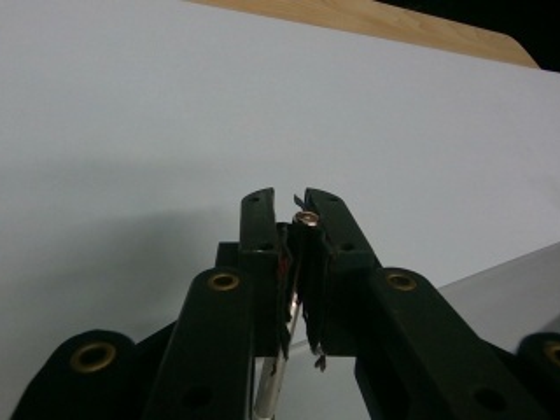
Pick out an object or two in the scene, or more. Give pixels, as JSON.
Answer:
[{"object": "metal rod", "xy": [294, 303]}]

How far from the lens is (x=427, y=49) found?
33.5cm

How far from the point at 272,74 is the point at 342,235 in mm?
152

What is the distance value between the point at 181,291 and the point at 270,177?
6.8 centimetres

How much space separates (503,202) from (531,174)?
0.214ft

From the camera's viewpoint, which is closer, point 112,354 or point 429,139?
point 112,354

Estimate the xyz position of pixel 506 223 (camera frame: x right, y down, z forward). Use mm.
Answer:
(143, 8, 249)

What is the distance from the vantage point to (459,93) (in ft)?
1.042

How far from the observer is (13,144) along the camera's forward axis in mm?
123

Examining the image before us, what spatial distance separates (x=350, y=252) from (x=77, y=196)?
0.096 m

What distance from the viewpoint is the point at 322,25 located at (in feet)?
1.005

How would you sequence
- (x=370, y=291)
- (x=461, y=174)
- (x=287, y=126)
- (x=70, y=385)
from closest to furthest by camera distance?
1. (x=70, y=385)
2. (x=370, y=291)
3. (x=287, y=126)
4. (x=461, y=174)

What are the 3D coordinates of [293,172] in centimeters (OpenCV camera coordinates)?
(0.6, -1.8, 18.0)

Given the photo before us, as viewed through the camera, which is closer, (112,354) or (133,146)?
(112,354)

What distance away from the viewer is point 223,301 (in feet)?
0.217

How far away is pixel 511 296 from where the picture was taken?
0.212 metres

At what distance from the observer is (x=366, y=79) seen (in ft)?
0.845

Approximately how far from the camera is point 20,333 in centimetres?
9.8
